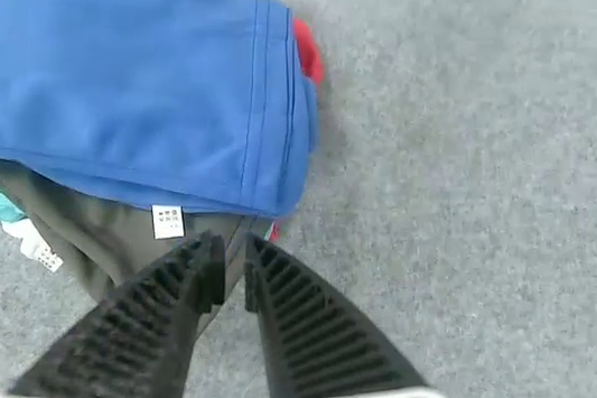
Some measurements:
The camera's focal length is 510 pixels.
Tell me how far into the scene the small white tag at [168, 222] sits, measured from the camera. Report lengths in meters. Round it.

0.25 meters.

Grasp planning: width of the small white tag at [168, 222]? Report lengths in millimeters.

15 millimeters.

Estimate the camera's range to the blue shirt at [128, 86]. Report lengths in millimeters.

250 millimeters.

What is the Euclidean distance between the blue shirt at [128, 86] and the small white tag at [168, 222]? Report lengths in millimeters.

70 millimeters.

